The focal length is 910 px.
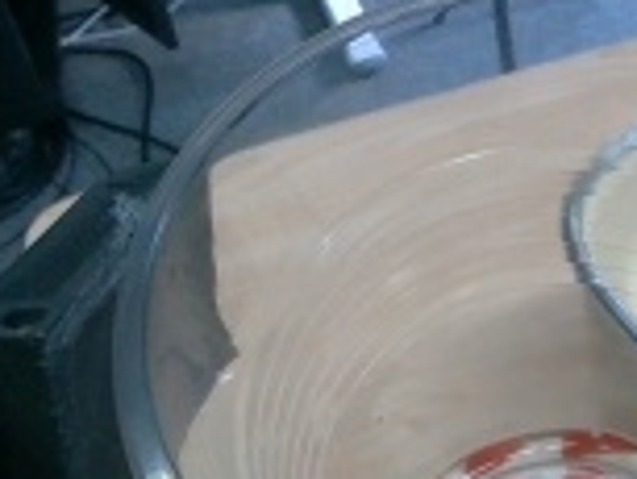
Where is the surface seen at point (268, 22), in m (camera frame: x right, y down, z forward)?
(-0.097, -0.440, 1.840)

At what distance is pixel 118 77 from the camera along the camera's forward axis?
1.785 meters

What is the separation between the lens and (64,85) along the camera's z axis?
70.51 inches

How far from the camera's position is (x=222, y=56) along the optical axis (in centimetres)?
177.2

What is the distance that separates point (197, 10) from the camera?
1.927 metres

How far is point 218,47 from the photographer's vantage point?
1.801 metres

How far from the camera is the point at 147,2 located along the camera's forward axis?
60.73 inches

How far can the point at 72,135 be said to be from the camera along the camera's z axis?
1.654 metres

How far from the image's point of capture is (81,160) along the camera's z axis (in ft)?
5.267

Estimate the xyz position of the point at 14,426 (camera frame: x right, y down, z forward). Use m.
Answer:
(-0.024, 0.015, 0.076)
